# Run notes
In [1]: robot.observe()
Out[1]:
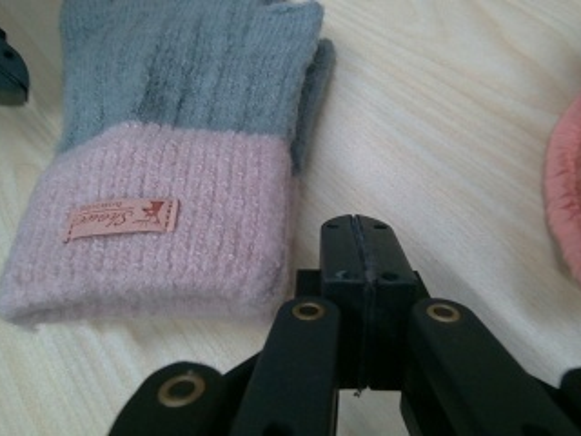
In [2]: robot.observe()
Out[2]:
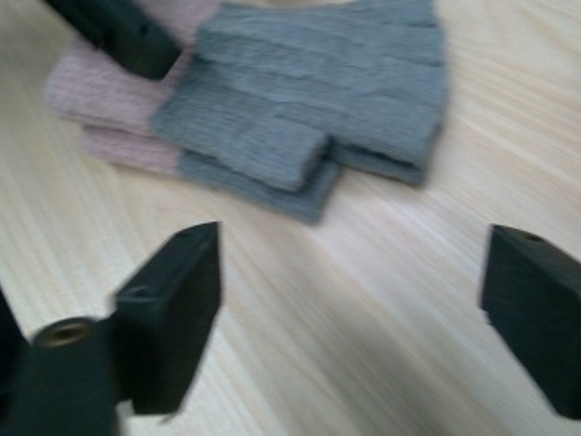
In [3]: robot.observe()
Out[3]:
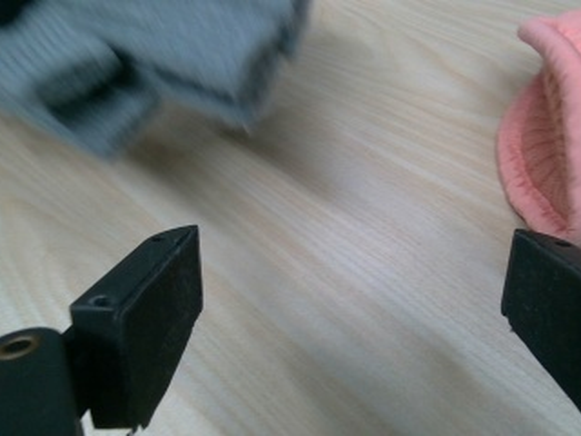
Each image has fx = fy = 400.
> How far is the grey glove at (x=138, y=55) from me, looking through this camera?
11.5 centimeters
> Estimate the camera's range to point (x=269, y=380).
12.5 centimeters
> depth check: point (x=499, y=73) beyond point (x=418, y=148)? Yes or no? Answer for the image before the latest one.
yes
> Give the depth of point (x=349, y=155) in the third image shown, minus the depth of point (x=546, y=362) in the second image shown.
9.5 centimeters
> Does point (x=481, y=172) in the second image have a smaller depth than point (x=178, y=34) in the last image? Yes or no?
no
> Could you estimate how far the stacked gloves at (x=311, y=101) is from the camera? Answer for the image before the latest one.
15.8 centimeters
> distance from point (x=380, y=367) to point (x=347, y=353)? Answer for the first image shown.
0.7 centimeters
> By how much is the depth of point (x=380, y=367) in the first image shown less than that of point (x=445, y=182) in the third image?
7.7 centimeters
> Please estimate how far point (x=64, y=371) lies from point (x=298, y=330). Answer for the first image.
11.2 centimeters
